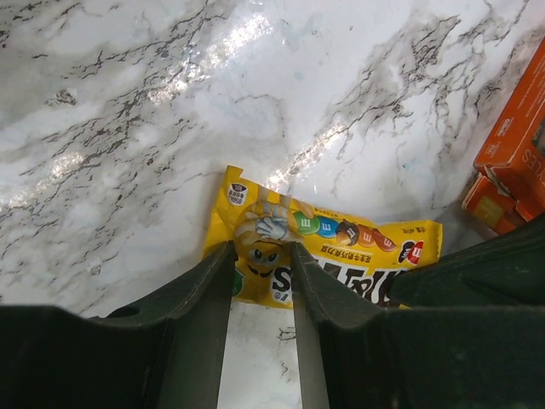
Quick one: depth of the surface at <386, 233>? 166 millimeters
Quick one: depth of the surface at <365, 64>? 173 millimeters
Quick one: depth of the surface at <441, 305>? 164 millimeters
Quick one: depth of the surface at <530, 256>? 144 millimeters
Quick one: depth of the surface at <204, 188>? 152 millimeters
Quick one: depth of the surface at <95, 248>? 139 millimeters
